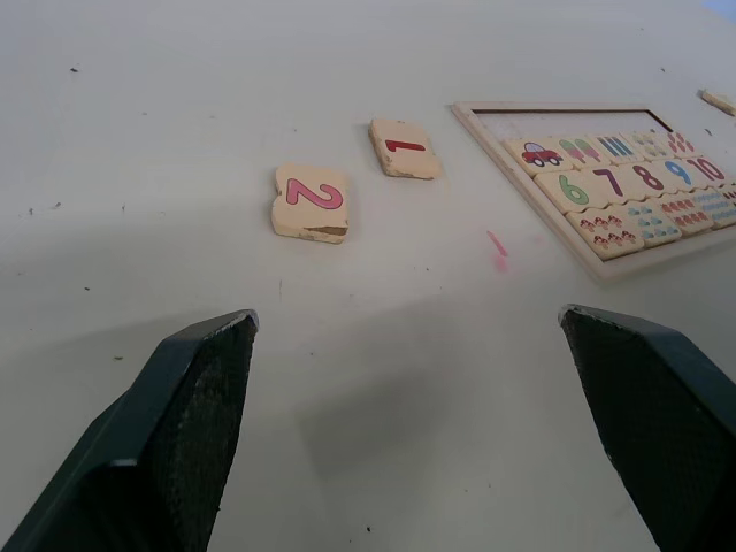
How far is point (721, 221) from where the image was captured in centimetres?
26.3

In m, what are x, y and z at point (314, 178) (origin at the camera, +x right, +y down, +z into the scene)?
(-0.021, -0.038, 0.177)

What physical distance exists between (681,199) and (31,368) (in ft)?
1.031

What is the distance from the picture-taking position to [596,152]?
264 mm

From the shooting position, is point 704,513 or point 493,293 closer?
point 704,513

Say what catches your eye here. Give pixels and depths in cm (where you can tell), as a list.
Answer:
- table [174,114]
- puzzle board [598,174]: 24.8 cm

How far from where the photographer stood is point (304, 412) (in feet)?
0.398

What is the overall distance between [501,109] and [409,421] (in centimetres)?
20.6

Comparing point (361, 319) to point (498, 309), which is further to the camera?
point (498, 309)

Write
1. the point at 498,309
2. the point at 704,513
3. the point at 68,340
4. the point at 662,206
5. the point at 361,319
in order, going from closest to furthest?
the point at 704,513, the point at 68,340, the point at 361,319, the point at 498,309, the point at 662,206

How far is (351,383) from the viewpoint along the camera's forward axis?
13.1 centimetres

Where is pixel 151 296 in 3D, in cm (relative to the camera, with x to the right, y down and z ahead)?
(-6.2, 0.6, 12.8)

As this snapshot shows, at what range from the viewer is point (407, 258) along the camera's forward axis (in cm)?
16.9

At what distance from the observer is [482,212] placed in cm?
20.2

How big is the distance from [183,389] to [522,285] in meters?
0.145

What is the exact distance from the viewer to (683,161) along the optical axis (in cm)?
29.8

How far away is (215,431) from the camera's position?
0.076 m

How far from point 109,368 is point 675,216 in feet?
0.907
